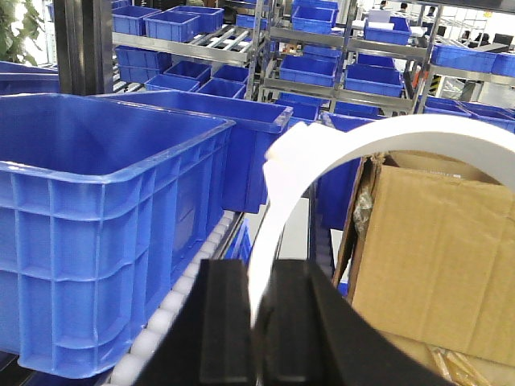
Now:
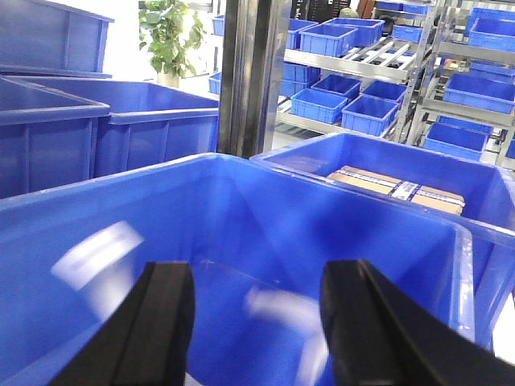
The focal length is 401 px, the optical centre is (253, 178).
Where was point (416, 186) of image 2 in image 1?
hidden
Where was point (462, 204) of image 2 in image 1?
hidden
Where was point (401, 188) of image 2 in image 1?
hidden
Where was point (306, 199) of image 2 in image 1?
[134, 119]
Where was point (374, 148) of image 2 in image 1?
[203, 101]
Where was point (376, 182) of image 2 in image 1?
hidden
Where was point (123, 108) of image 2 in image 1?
out of view
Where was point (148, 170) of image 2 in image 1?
out of view
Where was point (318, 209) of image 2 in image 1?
[144, 125]
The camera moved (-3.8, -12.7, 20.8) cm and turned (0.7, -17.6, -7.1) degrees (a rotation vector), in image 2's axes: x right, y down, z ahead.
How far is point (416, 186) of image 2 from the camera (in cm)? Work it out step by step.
In image 1: hidden, so can't triangulate
Estimated depth ~ 84.4 cm
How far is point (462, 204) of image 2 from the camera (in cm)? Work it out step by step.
In image 1: hidden, so can't triangulate
Estimated depth ~ 77.8 cm
